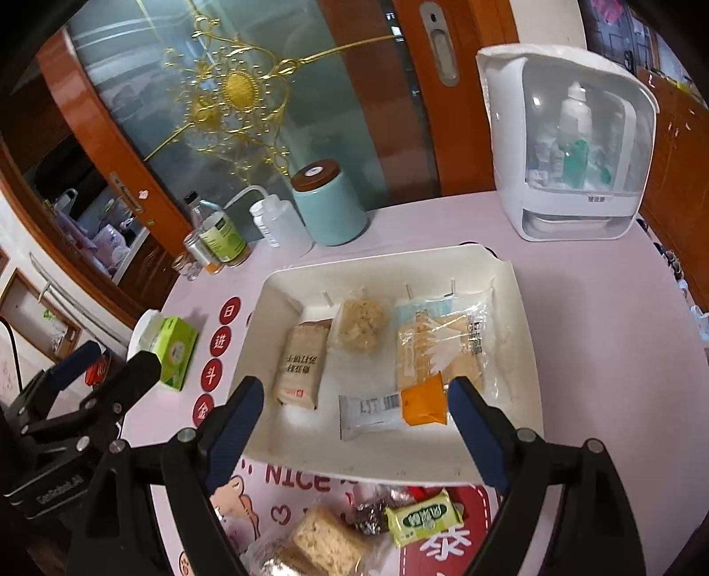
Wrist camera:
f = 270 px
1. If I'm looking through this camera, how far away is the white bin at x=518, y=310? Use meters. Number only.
0.231
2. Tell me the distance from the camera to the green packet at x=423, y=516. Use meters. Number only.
0.200
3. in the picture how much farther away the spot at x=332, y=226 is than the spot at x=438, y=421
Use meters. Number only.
0.213
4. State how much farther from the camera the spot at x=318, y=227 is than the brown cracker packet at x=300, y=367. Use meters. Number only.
0.113
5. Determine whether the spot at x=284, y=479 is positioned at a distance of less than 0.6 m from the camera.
yes
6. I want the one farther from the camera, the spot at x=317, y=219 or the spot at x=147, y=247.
spot at x=147, y=247
